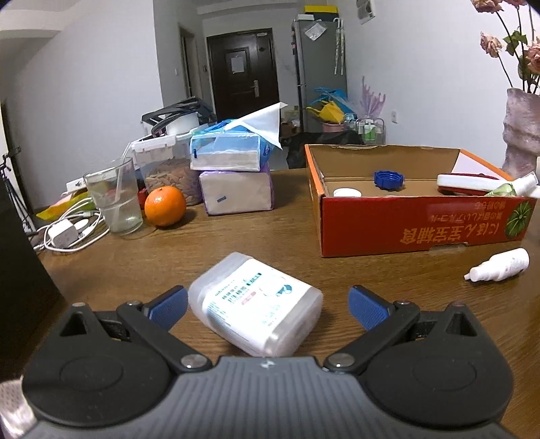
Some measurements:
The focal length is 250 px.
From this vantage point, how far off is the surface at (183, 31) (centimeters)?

260.8 centimeters

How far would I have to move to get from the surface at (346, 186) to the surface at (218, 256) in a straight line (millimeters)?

254 millimeters

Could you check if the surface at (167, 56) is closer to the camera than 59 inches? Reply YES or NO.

NO

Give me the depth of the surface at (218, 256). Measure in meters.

0.281 meters

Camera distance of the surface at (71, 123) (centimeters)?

211.3 centimeters

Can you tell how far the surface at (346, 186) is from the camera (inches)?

16.4 inches

